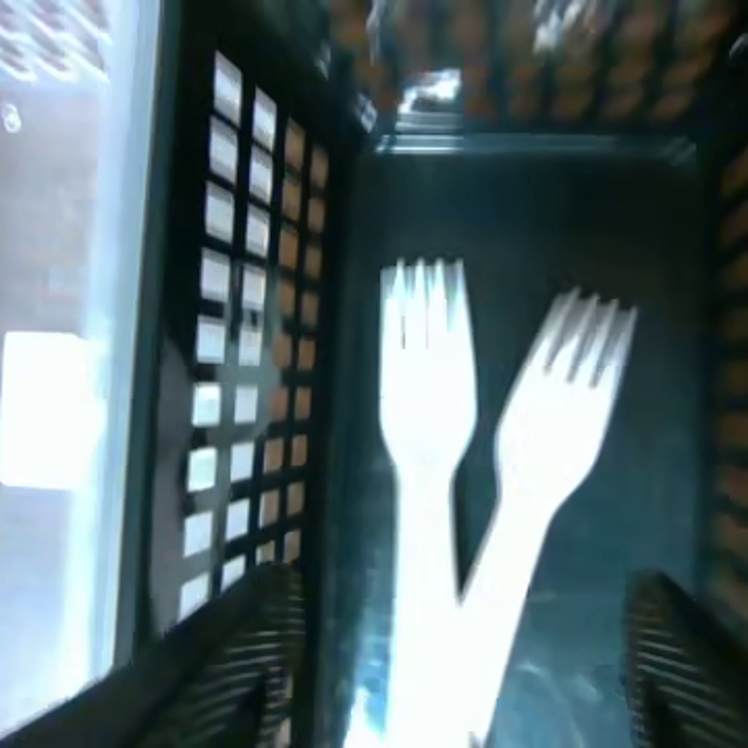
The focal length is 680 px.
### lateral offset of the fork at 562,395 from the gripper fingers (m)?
right: 0.028m

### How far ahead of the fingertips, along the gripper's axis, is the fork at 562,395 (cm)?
9.2cm

